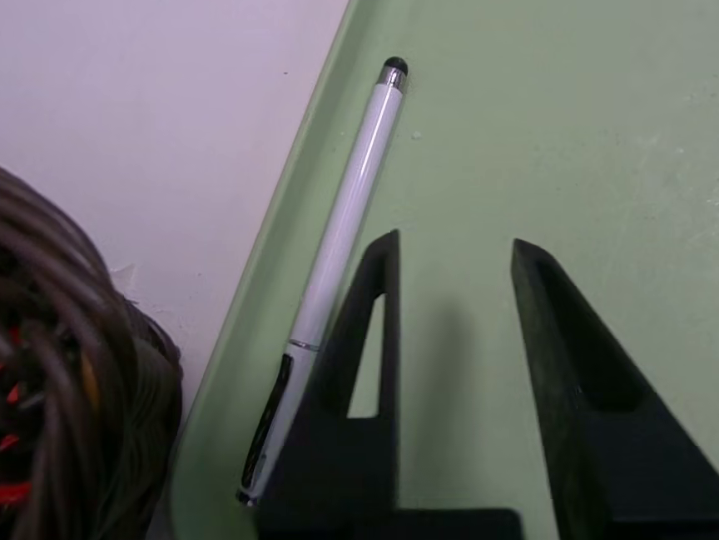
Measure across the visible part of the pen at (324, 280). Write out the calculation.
Real size ≈ 14.3 cm
Edges: (248, 504), (400, 59)
Size in the image = √((400 − 248)² + (504 − 59)²) = 470 px
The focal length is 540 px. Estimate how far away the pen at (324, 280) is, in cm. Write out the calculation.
Depth = focal length × real size ÷ size in the image = 540 × 14.3 ÷ 470 = 16.4 cm
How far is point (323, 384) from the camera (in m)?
0.100
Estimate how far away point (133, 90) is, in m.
0.190
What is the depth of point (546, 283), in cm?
12.7
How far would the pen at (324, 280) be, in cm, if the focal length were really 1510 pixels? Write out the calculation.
Depth = focal length × real size ÷ size in the image = 1510 × 14.3 ÷ 470 = 45.9 cm
